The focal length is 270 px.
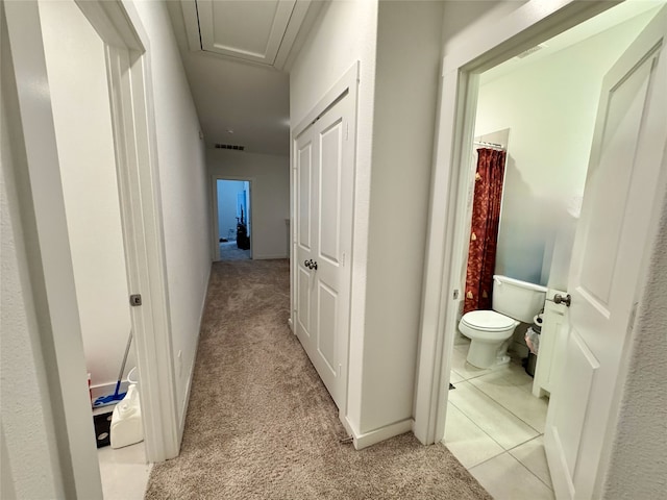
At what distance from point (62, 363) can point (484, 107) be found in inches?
126

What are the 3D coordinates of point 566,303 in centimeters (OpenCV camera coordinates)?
(114, 26, 132)

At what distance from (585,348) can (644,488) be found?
59 centimetres

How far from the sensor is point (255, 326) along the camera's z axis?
2.90m

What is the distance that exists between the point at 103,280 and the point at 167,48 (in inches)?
58.6

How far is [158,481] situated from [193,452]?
17cm

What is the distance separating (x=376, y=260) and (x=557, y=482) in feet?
4.17

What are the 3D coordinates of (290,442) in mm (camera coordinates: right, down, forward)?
(-236, 1051, 1484)

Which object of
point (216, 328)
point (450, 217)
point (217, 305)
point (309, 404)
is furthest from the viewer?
point (217, 305)

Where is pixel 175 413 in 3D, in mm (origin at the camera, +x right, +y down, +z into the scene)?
(-795, 821, 1367)

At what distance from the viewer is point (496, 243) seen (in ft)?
8.30

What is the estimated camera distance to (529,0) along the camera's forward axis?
926mm

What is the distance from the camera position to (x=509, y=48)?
104cm

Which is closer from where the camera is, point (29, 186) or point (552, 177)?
point (29, 186)

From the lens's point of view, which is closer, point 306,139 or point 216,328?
point 306,139

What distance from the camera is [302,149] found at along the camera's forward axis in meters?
2.24

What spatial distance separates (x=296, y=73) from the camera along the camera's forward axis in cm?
230

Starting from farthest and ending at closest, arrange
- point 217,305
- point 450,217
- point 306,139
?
point 217,305
point 306,139
point 450,217

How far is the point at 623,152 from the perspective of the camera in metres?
1.00

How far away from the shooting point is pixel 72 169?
5.16 feet

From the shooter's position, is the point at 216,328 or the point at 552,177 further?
the point at 216,328

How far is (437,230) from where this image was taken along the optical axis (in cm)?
133

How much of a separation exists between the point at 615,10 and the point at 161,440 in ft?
11.2
